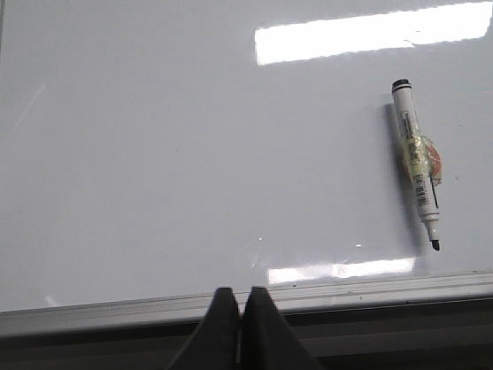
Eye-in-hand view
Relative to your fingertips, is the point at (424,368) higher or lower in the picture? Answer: In the picture, the point at (424,368) appears lower than the fingertips.
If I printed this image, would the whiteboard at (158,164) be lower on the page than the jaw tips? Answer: No.
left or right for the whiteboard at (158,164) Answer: For alignment with the whiteboard at (158,164), the direction of travel is left.
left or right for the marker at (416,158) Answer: For alignment with the marker at (416,158), the direction of travel is right.
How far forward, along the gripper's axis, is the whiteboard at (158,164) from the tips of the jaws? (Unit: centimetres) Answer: For the fingertips to be even with the whiteboard at (158,164), the arm must advance 25.6 cm.
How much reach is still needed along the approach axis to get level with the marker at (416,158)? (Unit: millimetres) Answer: The fingertips would draw level with the marker at (416,158) after a forward move of 223 mm.
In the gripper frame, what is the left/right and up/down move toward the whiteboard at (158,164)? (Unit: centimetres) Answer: Aligning the claw with the whiteboard at (158,164) in the gripper's frame takes 6.5 cm to the left and 3.2 cm down.
